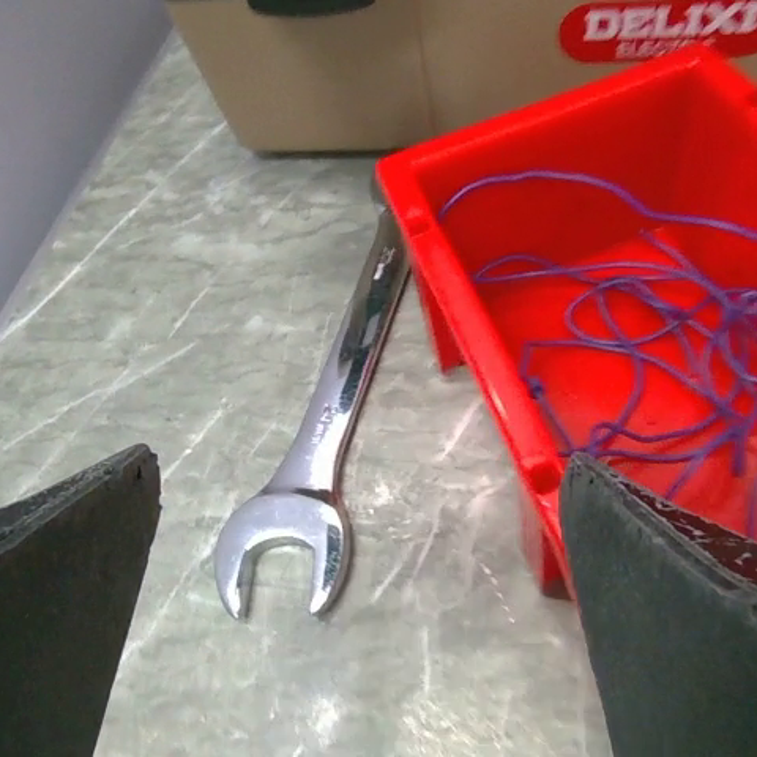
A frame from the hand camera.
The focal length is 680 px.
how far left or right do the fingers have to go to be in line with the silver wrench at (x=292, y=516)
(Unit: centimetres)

left by 2.7 centimetres

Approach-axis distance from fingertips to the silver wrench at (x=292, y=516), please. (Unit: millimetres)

roughly 35 millimetres

